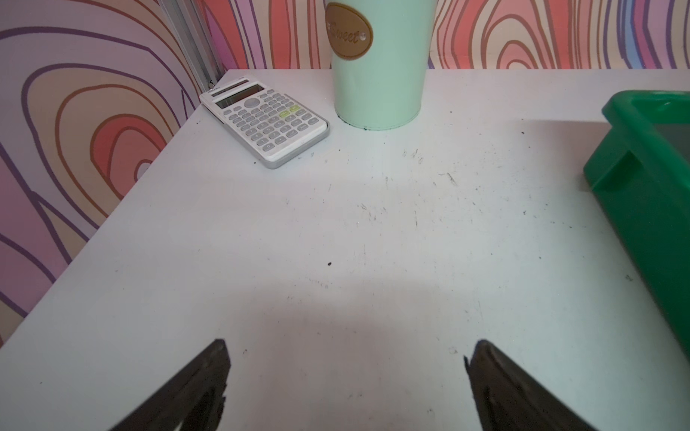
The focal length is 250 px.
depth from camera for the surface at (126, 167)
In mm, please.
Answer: ~311 millimetres
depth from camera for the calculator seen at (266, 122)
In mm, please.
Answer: ~276 millimetres
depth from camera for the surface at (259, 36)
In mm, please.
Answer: ~389 millimetres
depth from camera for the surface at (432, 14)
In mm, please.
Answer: ~219 millimetres
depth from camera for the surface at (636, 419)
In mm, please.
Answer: ~126 millimetres
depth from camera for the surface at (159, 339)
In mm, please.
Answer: ~165 millimetres
